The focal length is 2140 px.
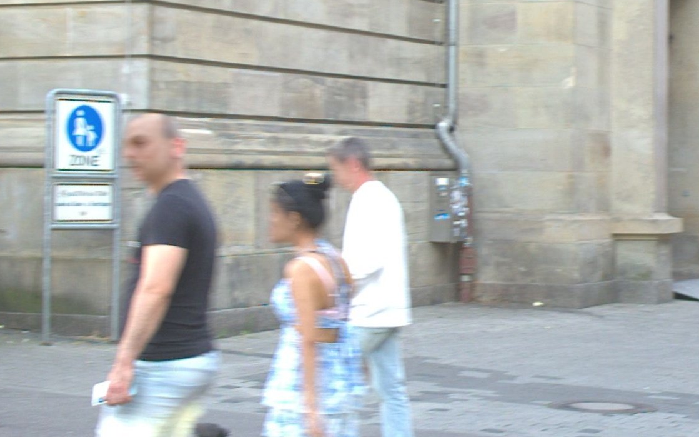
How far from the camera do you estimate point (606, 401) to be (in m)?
15.5

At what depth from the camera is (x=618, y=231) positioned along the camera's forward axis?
2392 centimetres

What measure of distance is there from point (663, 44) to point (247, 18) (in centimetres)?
656

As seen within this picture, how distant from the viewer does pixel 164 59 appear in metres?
18.4

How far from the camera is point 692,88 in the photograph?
27272 mm

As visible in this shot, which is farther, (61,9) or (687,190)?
(687,190)

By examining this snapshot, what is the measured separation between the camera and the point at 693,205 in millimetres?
27277

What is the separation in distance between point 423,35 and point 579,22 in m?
1.75

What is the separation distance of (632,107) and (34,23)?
8.10m

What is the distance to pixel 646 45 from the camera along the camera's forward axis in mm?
24301

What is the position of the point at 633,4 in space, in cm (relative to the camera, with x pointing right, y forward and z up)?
(324, 2433, 243)

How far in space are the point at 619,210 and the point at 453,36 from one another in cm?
273

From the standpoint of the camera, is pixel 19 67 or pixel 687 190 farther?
pixel 687 190

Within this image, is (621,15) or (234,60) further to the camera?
(621,15)

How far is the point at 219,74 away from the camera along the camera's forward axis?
62.4ft

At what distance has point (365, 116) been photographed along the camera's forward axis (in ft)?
71.2

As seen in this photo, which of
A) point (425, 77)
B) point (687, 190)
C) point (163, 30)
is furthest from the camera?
point (687, 190)

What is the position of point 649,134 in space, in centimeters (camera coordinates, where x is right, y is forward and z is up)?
(342, 2427, 95)

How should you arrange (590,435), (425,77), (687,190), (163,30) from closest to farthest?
(590,435) < (163,30) < (425,77) < (687,190)

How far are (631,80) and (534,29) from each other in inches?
59.5

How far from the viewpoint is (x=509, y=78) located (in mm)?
23656

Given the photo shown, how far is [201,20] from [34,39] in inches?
58.1

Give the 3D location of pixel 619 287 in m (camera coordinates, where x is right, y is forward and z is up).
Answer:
(3.02, 23.79, -0.76)
